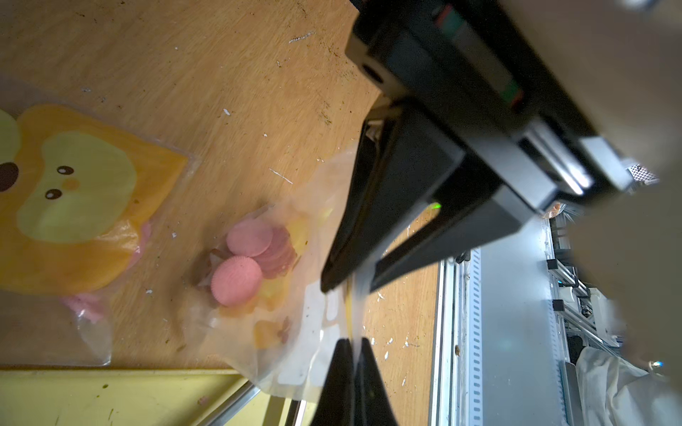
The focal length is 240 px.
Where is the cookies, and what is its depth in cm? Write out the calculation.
Location: (244, 258)
Edges: (220, 264), (251, 297)
Size in pixels = √((251 − 220)² + (297 − 264)²) = 45 px
True size ≈ 4.1 cm
Distance from the camera = focal length × true size / size in pixels = 240 × 4.1 / 45 = 21.9 cm
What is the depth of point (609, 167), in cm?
7.7
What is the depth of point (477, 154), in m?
0.070
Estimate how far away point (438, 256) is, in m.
0.094
